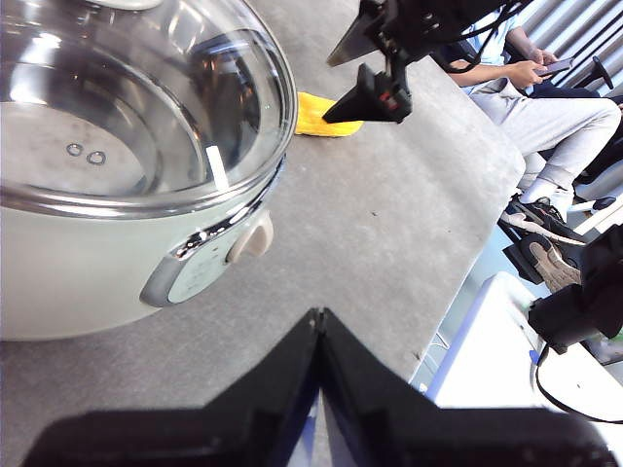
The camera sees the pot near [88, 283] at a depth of 0.194 m.
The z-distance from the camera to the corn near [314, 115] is 0.487 m.
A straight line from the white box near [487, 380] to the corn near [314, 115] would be 0.327 m long.
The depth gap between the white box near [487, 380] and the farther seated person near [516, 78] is 0.978 m.
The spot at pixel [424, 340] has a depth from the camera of 0.420 m.
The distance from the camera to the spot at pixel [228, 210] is 0.215 m.
